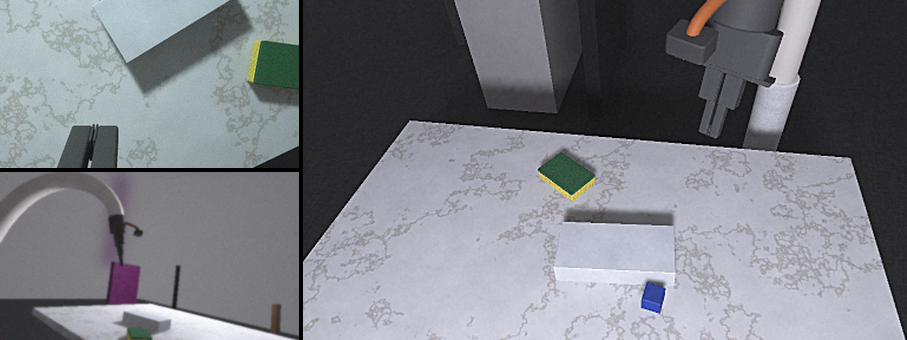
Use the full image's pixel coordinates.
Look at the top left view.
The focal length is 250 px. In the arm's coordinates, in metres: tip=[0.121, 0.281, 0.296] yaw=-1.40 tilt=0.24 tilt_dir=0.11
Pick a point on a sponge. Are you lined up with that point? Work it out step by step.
Sponge: pixel (286, 65)
Where the gripper would land: (111, 80)
Error right in the picture ≈ 0.259 m
Error up in the picture ≈ 0.027 m
Picture right, in the arm's axes = (cos(yaw), sin(yaw)) = (cos(-1.40), sin(-1.40)) = (0.170, -0.985)
Picture up, in the arm's axes = (-sin(yaw), cos(yaw)) = (0.985, 0.170)
Move = error right · picture right + error up · picture up = 0.259 · (0.170, -0.985) + 0.027 · (0.985, 0.170) = (0.071, -0.251) m
Goal = tip + move = (0.121, 0.281) + (0.071, -0.251) = (0.192, 0.030) m
Distance to move = √(0.071² + (-0.251)²) = 0.261 m
Lined up (within 0.02 m)? 0.261 ≥ 0.02, so no
